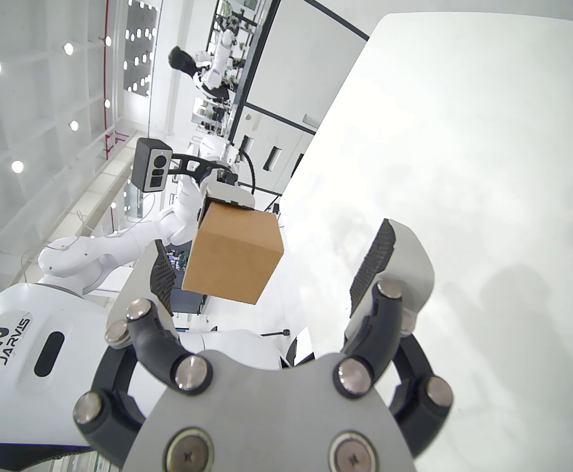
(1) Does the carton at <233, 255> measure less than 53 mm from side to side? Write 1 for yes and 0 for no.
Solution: 0
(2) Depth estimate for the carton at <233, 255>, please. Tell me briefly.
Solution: 200 mm.
